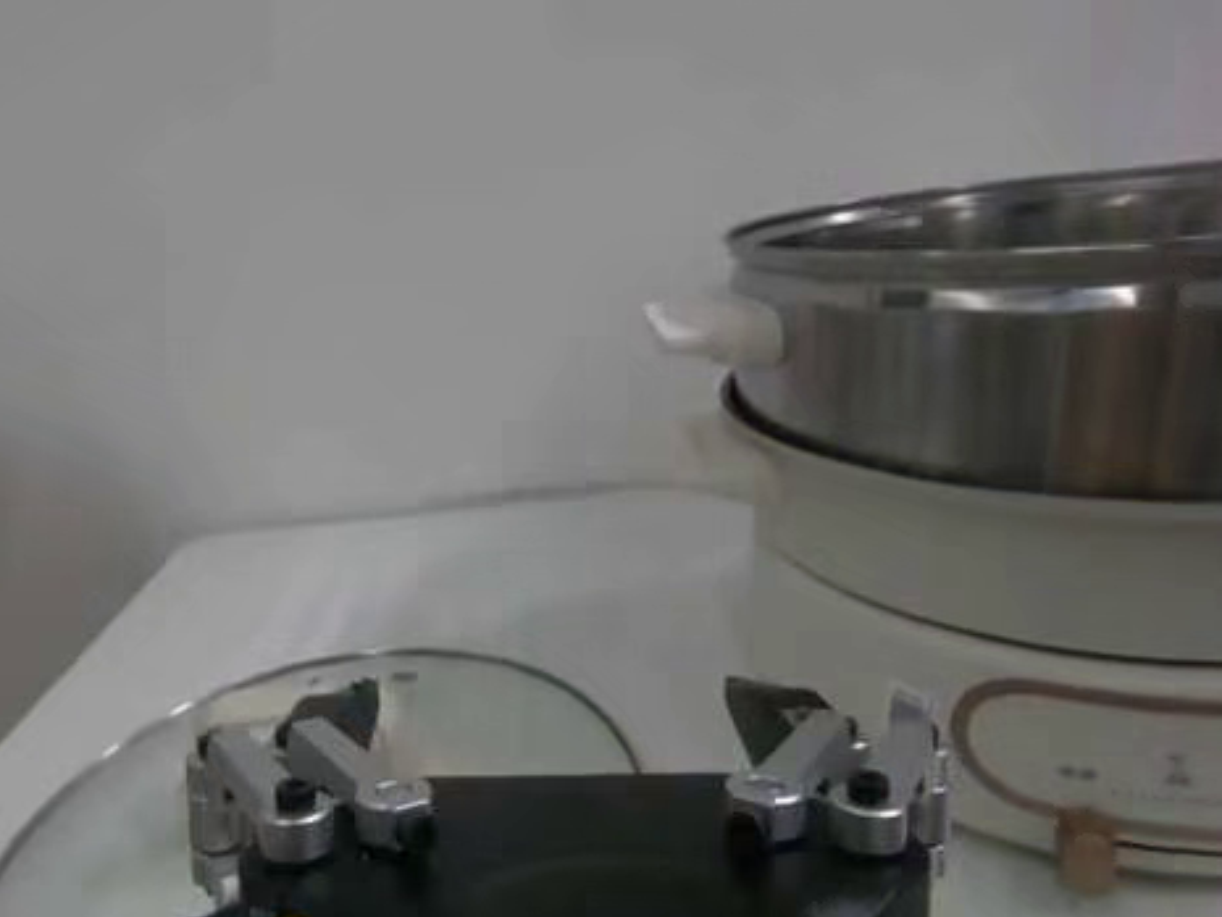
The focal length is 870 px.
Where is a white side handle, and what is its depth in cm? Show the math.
Location: (721, 327)
Endpoints: (653, 331), (781, 331)
Size in the image = 781 − 653 = 128 px
Physical size ≈ 4.9 cm
Distance from the camera = focal length × physical size / size in the image = 870 × 4.9 / 128 = 33.3 cm
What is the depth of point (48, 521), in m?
0.74
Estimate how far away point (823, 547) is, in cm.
33.0
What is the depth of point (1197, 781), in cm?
26.5
